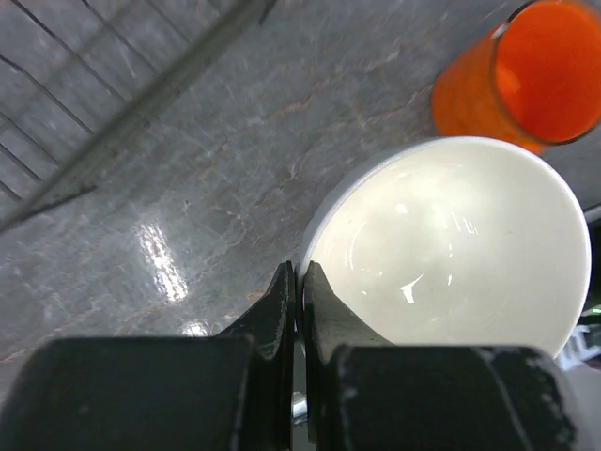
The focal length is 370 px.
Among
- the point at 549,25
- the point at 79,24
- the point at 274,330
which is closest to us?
the point at 274,330

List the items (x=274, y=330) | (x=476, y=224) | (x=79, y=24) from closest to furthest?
1. (x=274, y=330)
2. (x=476, y=224)
3. (x=79, y=24)

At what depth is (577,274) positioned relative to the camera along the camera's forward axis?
0.147 metres

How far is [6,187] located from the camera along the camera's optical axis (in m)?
0.258

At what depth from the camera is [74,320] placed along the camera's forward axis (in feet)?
0.886

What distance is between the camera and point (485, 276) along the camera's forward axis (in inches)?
7.06

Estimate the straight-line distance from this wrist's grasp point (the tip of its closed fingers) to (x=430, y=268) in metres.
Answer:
0.078

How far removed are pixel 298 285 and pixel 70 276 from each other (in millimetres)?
225

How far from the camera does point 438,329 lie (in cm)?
18.8

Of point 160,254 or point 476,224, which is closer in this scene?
point 476,224

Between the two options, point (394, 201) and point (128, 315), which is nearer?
point (394, 201)

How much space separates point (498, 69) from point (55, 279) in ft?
1.241

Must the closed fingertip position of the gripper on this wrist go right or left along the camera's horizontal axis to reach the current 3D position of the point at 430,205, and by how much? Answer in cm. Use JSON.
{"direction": "right", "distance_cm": 6.2}

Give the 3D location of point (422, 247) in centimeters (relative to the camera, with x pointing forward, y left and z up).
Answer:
(18.8, -5.9, -1.1)

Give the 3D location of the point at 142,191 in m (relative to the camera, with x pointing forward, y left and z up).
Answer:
(0.272, 0.121, 0.026)

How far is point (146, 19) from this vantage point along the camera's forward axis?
0.265 metres

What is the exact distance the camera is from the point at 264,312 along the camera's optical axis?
0.094 meters

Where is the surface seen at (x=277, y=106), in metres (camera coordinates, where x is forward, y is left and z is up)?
(0.282, 0.022, 0.092)

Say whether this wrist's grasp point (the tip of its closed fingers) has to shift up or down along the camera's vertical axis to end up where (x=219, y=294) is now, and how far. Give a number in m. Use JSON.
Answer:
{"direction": "down", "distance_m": 0.034}

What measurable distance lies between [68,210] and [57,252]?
1.23 inches

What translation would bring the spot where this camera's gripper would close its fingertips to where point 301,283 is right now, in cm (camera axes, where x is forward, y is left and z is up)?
(-2.9, 0.0, 0.0)

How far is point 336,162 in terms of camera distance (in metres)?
0.291

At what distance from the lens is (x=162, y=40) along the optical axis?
267 millimetres

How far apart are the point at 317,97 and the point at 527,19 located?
0.145 metres

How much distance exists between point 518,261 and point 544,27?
0.171 meters

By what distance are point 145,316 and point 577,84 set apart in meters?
0.346
